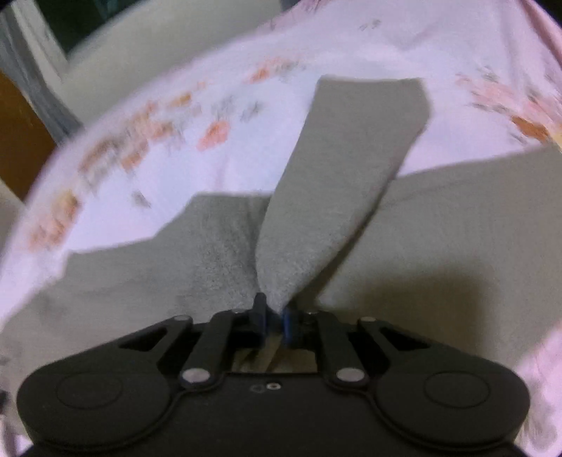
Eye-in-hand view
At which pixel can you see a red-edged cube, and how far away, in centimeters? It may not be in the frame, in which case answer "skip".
skip
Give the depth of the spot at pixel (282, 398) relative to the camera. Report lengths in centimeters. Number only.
5.0
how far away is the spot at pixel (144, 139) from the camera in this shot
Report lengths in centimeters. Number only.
42.2
